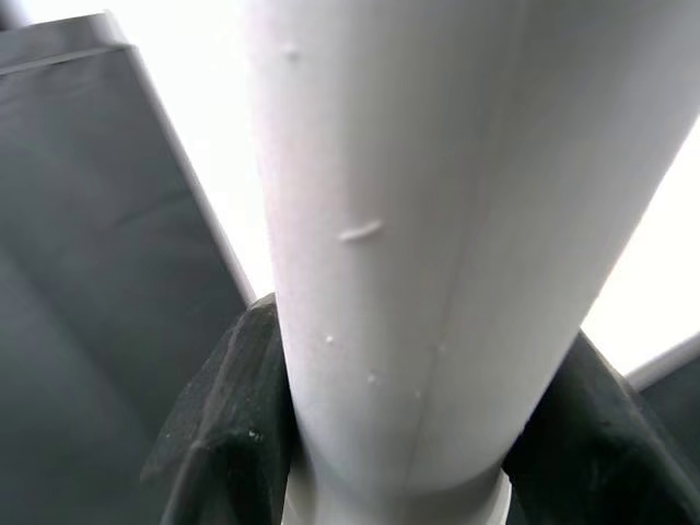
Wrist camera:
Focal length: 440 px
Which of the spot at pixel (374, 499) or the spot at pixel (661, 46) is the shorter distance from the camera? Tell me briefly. The spot at pixel (661, 46) sits closer.
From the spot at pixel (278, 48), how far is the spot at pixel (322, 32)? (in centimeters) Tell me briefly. That's roughly 0.6 cm.
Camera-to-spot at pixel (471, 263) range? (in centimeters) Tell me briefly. Depth: 5.4 cm.
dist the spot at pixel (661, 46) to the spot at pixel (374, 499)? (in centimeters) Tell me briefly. approx 6.5 cm
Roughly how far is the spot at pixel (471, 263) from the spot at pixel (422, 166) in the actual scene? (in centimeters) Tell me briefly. Roughly 1.4 cm.
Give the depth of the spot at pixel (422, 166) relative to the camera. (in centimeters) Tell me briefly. The camera is 4.9 cm from the spot at pixel (422, 166).
